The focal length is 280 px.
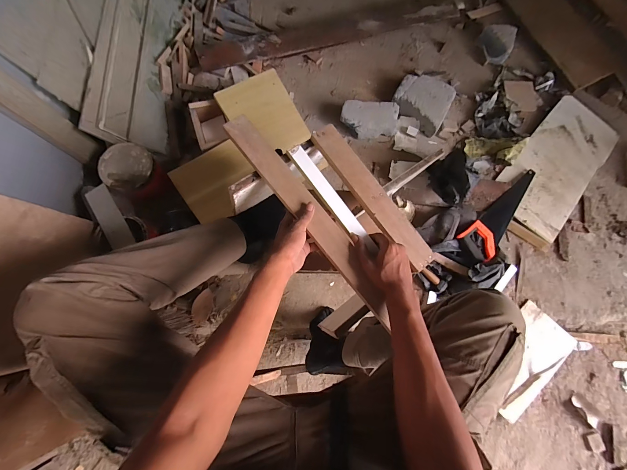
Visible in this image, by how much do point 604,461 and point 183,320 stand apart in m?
1.33

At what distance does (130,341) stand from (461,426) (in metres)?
0.46

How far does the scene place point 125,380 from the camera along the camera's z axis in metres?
0.39

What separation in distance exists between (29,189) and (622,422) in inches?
73.40

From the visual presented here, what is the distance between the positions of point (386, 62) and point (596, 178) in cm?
88.8

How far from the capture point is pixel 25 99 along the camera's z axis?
685mm

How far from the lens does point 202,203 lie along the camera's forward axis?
884mm

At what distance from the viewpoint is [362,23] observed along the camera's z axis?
3.742 feet

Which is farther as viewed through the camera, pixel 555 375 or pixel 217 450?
pixel 555 375

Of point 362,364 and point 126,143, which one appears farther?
point 126,143

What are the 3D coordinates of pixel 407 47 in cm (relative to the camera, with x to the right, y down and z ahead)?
(38.5, -77.1, 116.0)

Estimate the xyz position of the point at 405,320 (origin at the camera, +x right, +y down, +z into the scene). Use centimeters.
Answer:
(14.3, 13.2, 43.7)

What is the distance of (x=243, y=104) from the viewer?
3.036ft

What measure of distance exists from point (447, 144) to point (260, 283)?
3.129 feet

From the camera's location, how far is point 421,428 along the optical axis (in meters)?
0.35

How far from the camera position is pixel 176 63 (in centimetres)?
104.0

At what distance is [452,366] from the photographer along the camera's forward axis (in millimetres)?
440

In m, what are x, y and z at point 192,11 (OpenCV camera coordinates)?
(-0.496, -0.913, 1.144)

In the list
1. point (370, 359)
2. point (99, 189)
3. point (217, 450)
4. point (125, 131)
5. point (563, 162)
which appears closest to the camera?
point (217, 450)

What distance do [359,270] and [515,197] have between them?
78.9cm

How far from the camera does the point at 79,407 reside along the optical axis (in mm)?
368

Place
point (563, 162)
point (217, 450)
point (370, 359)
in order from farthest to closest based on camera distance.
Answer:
point (563, 162) > point (370, 359) > point (217, 450)

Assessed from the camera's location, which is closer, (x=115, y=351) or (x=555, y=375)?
(x=115, y=351)
